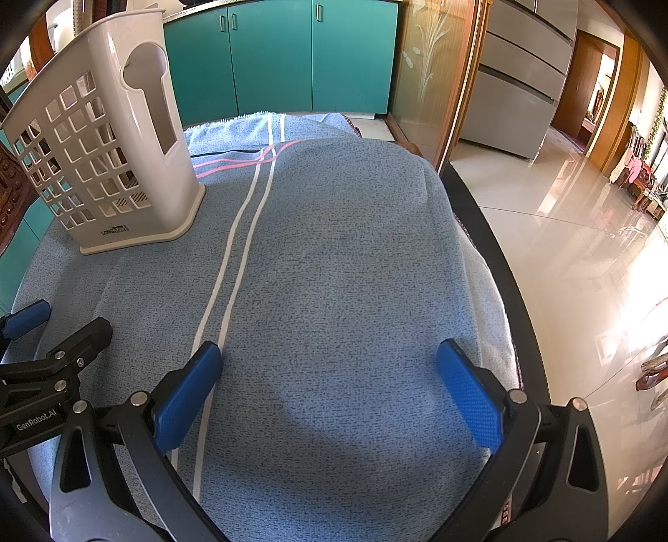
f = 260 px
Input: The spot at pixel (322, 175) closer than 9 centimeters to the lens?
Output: No
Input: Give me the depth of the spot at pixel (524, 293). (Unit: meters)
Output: Looks like 0.678 meters.
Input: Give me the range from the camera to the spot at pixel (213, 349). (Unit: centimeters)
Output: 10.3 centimeters or so.
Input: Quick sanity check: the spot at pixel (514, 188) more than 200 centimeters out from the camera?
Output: No
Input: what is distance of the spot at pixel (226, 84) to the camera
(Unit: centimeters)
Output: Roughly 103.7 centimeters.
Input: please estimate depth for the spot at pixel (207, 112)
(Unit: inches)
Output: 45.5 inches.
